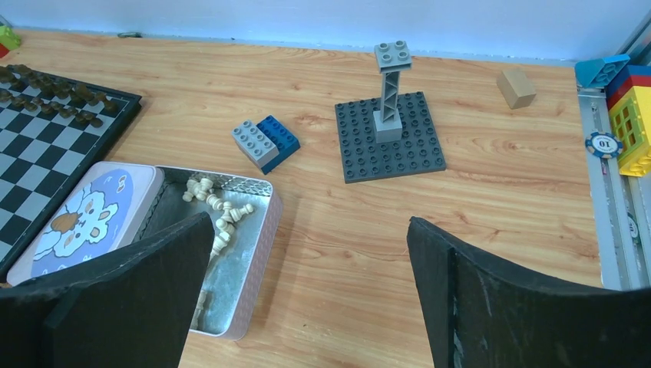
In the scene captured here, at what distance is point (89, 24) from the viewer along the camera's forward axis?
2.154 feet

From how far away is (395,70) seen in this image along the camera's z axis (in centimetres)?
32.6

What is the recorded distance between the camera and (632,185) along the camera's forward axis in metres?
0.407

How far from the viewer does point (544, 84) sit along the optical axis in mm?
459

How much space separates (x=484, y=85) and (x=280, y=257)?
372 mm

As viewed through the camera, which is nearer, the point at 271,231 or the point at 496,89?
the point at 271,231

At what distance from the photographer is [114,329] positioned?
7.9 cm

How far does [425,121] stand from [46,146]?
0.559 m

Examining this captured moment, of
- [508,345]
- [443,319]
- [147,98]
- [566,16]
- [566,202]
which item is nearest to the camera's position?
[508,345]

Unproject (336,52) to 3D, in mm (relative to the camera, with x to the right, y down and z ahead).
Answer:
(24, -214, 542)

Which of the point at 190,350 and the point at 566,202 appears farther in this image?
the point at 566,202

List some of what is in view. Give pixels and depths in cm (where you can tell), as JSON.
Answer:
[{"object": "tin", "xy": [246, 268]}, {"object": "blue-grey brick", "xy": [266, 143], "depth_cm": 42.0}, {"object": "tower", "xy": [391, 139], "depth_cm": 42.7}]

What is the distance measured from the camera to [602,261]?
34.7 centimetres

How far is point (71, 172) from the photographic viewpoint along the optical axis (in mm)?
462

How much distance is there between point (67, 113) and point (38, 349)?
1.943 feet

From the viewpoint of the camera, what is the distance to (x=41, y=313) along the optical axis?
59mm

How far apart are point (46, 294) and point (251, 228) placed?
0.349 metres

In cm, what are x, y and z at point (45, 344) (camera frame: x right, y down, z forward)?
(-5.1, 3.0, 6.0)
